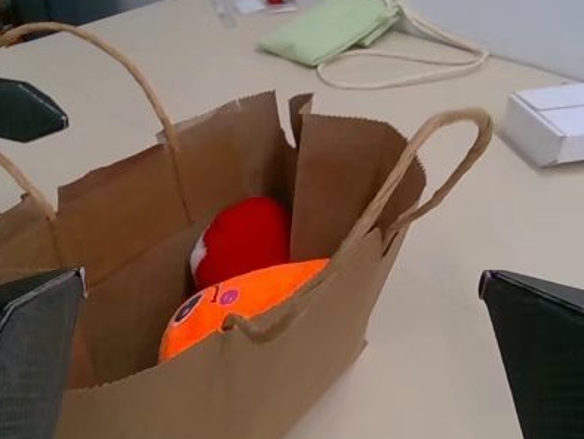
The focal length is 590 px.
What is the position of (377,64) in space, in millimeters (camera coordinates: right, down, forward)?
(104, -193, 747)

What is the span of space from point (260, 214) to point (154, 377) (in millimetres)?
148

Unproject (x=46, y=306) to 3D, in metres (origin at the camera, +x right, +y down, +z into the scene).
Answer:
(-0.036, 0.013, 0.082)

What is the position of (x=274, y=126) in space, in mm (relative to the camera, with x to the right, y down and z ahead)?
(-10, -49, 316)

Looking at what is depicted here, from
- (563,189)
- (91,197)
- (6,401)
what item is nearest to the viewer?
(6,401)

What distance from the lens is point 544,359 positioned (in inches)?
3.34

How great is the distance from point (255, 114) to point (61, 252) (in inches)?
4.95

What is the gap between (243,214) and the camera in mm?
301

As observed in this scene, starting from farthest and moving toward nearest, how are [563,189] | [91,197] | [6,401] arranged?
[563,189] > [91,197] > [6,401]

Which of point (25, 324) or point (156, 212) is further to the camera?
point (156, 212)

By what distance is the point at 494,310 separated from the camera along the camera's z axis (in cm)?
10.3

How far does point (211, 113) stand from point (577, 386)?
0.780 ft

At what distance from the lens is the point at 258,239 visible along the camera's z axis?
291 millimetres

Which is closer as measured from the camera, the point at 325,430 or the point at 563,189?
the point at 325,430

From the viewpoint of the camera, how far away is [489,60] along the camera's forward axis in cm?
74.1

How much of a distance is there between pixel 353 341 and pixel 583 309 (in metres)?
0.240

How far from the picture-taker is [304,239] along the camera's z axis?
30.3cm

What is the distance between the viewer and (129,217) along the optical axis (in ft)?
0.862

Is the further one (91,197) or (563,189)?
(563,189)

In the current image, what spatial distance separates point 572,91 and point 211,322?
1.531ft

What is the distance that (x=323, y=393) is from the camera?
33.1 centimetres

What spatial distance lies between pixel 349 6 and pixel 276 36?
0.374 feet

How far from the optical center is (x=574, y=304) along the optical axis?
8.0 cm
